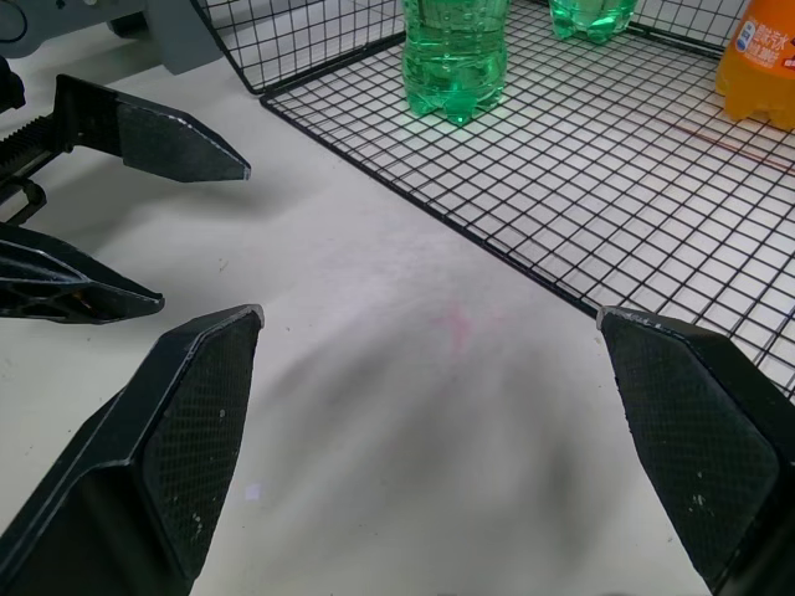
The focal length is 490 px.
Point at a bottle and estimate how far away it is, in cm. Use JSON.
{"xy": [454, 52], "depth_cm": 26.2}
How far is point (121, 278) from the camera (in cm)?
14.1
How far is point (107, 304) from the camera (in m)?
0.140
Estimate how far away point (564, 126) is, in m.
0.295
